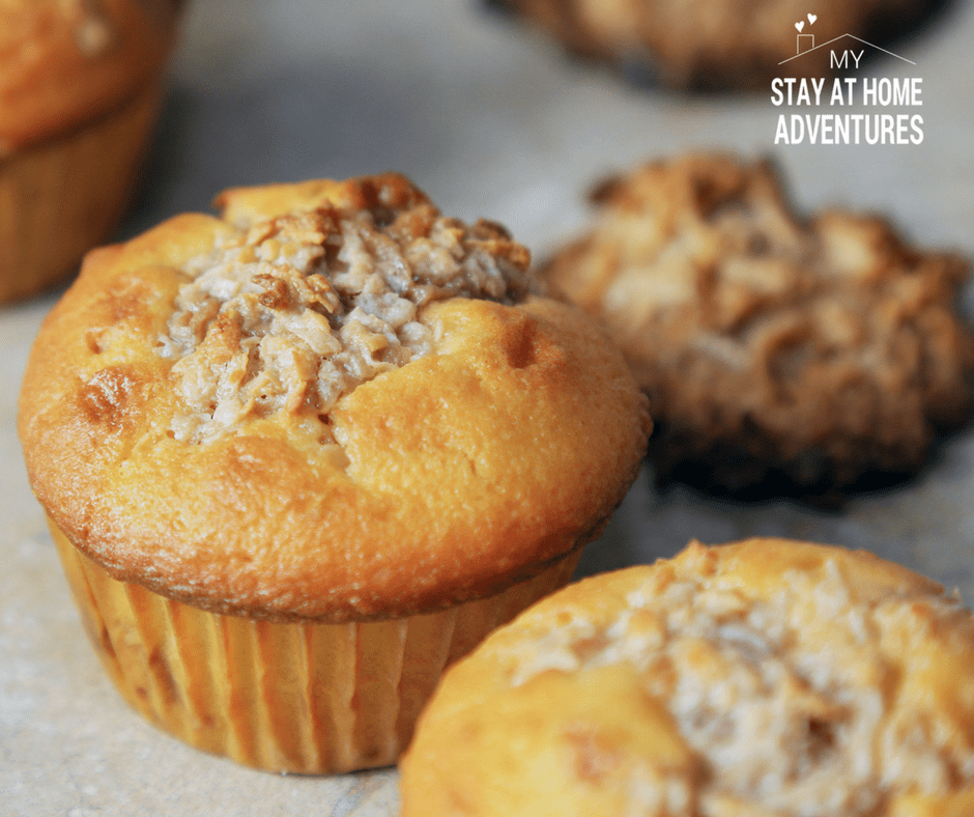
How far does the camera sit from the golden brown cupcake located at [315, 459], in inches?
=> 7.3 inches
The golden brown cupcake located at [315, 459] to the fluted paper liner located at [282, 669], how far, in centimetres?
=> 2.6 centimetres
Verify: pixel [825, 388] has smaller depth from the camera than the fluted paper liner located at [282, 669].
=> no
